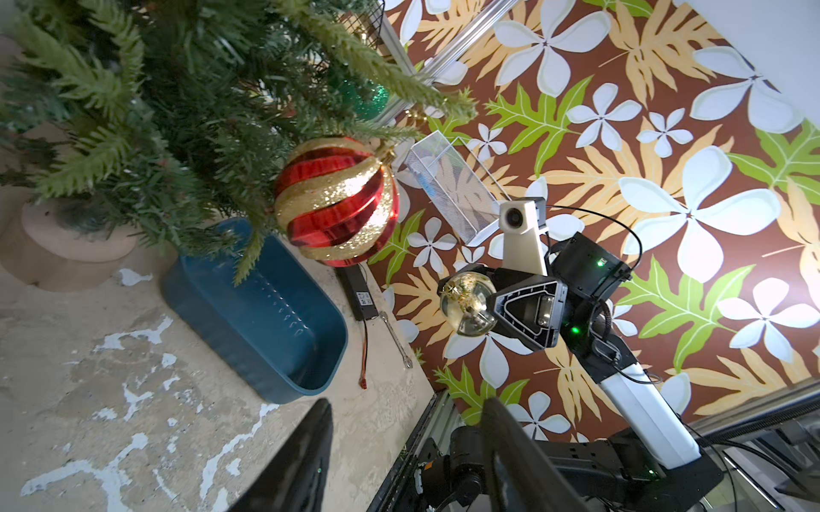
Input: How far should the hand move laterally to line up with the blue plastic tub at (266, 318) (inches)? Answer in JSON. Count right as positive.
Output: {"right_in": -8.5}
Input: After going 19 in forward, am I still short of the blue plastic tub? Answer in JSON.
Output: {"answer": false}
